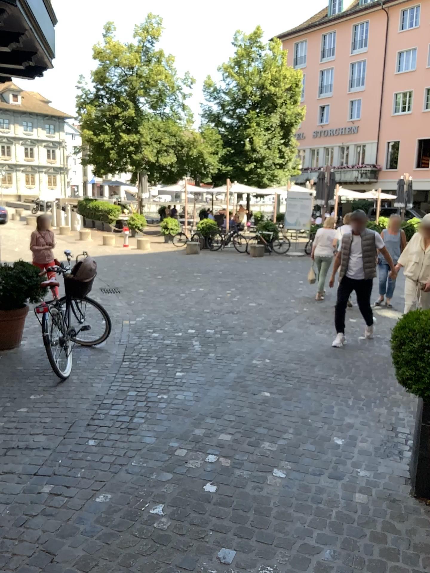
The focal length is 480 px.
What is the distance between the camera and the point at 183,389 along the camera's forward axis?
14.6 ft

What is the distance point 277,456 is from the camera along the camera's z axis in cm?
325

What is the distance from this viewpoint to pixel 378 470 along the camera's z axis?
311 centimetres

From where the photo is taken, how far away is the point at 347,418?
12.8 ft

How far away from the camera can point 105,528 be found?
2482mm

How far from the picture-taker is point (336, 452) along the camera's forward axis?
3.34 metres

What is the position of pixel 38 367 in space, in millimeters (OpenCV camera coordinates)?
(-1821, 843, 4930)

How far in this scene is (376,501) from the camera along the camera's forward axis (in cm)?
276

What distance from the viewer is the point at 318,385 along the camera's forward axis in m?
4.64

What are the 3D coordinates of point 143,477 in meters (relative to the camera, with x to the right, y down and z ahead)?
(-0.45, 1.19, 2.97)

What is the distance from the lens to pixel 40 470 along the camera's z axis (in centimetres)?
301

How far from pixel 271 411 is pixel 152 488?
1422mm

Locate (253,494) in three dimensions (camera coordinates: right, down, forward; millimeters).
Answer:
(216, 1223, 2805)

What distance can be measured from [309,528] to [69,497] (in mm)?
1341

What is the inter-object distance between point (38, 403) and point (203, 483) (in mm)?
1833
